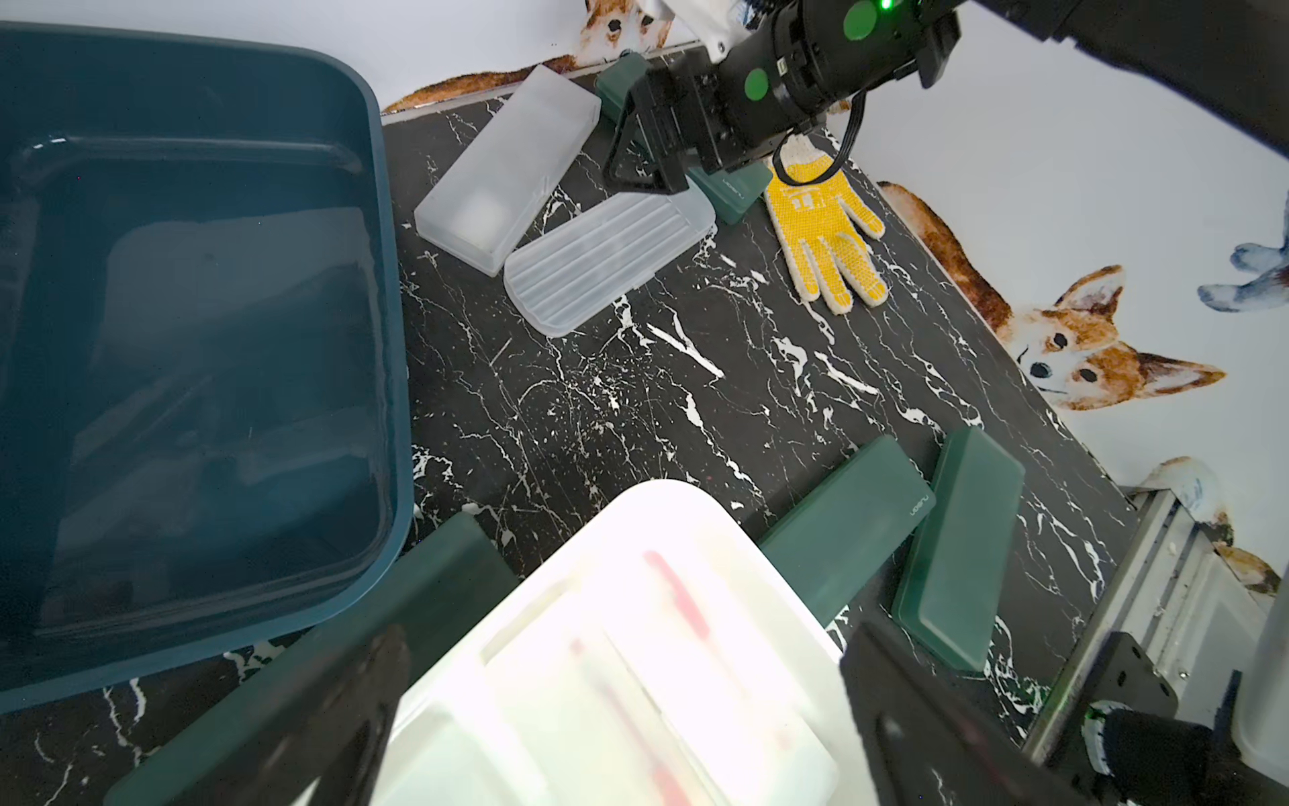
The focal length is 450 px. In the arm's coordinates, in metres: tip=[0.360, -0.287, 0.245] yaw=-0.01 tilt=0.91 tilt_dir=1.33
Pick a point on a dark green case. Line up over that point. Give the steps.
Dark green case: at (955, 566)
Where the gripper would land: (536, 616)
Gap right in the image: about 0.339 m
Gap up in the image: about 0.031 m
Image right, in the arm's axes = (cos(yaw), sin(yaw)) = (cos(-0.01), sin(-0.01)) = (1.000, -0.010)
Image up, in the arm's axes = (-sin(yaw), cos(yaw)) = (0.010, 1.000)
Move = gap right * image right + gap up * image up = 0.339 * (1.000, -0.010) + 0.031 * (0.010, 1.000) = (0.339, 0.028) m
Target = tip + move = (0.360, -0.287) + (0.339, 0.028) = (0.699, -0.259) m
Distance to move = sqrt(0.339^2 + 0.028^2) = 0.340 m
Lined up to begin with (within 0.02 m)? 0.340 >= 0.02, so no
